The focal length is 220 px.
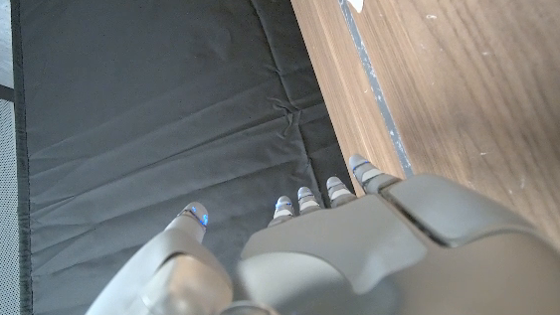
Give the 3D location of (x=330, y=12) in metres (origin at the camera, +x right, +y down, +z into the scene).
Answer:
(0.070, -0.184, 0.306)

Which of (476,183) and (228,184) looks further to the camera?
(228,184)

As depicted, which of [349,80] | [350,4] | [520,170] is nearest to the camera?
[520,170]

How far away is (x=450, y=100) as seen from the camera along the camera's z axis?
144 millimetres

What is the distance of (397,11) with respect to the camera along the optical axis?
0.169 meters

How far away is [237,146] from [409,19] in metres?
0.456

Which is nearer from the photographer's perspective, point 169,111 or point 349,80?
point 349,80

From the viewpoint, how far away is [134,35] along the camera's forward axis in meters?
0.651

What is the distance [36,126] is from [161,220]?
0.481 m

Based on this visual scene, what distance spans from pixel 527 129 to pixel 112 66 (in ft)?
2.765

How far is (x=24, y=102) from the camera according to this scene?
0.654m

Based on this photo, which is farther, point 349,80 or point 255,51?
point 255,51

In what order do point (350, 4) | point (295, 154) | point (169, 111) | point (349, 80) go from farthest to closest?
1. point (169, 111)
2. point (295, 154)
3. point (349, 80)
4. point (350, 4)

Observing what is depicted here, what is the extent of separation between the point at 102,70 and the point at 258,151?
524 mm

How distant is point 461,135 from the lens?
14.4 centimetres

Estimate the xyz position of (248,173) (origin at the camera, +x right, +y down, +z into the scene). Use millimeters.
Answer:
(-80, 36, 547)

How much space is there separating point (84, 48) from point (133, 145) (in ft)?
1.155

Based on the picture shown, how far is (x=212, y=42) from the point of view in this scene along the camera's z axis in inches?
24.47

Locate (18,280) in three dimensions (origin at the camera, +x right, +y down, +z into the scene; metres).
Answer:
(-0.647, 0.280, 0.538)

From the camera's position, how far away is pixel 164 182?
0.563 m

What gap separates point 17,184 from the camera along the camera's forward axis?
59.5 cm

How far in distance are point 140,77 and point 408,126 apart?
0.692 metres

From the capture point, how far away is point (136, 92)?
2.026 ft
